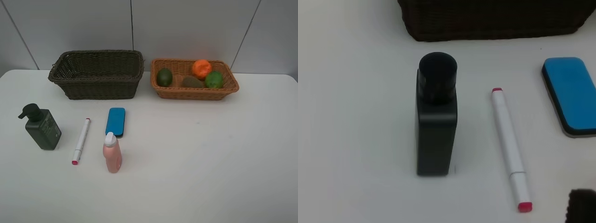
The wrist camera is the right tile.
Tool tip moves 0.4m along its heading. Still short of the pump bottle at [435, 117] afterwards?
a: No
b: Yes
a: No
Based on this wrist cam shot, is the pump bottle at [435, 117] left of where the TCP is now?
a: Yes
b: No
b: No
